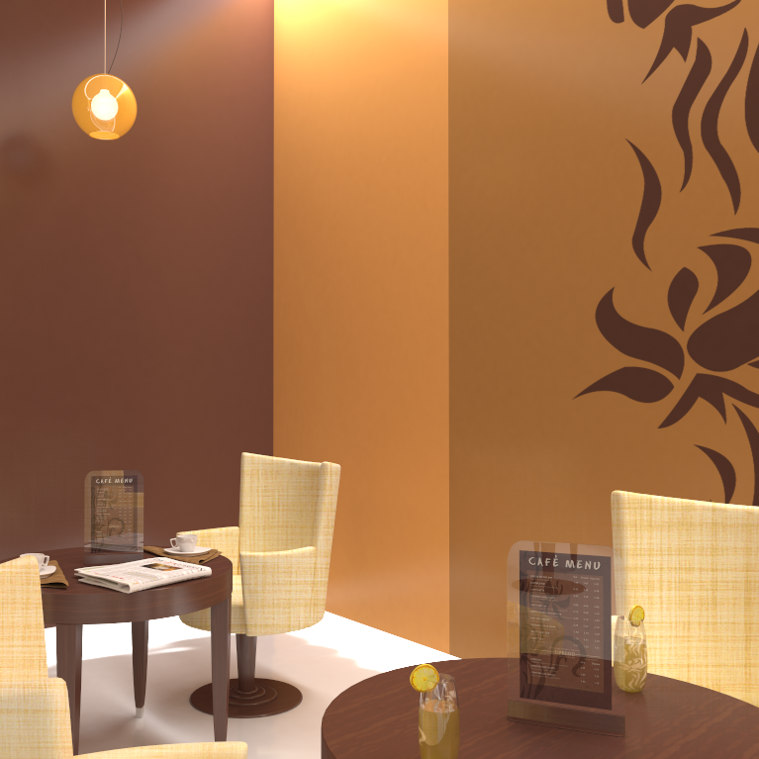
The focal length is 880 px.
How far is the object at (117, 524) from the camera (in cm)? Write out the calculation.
Endpoints: (113, 470), (113, 563)
True size ≈ 33.5 cm
Size in pixels = 563 - 470 = 93 px
Distance = focal length * true size / size in pixels = 880 * 33.5 / 93 = 317.0 cm
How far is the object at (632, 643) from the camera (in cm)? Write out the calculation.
Endpoints: (632, 606), (632, 692)
True size ≈ 17.8 cm
Size in pixels = 692 - 606 = 86 px
Distance = focal length * true size / size in pixels = 880 * 17.8 / 86 = 182.1 cm
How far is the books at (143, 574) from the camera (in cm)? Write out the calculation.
Endpoints: (87, 583), (204, 565)
True size ≈ 39.3 cm
Size in pixels = sqrt((204 - 87)^2 + (583 - 565)^2) = 118 px
Distance = focal length * true size / size in pixels = 880 * 39.3 / 118 = 293.1 cm
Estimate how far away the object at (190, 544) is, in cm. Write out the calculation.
Endpoints: (163, 549), (208, 551)
True size ≈ 17.0 cm
Size in pixels = sqrt((208 - 163)^2 + (551 - 549)^2) = 45 px
Distance = focal length * true size / size in pixels = 880 * 17.0 / 45 = 332.4 cm
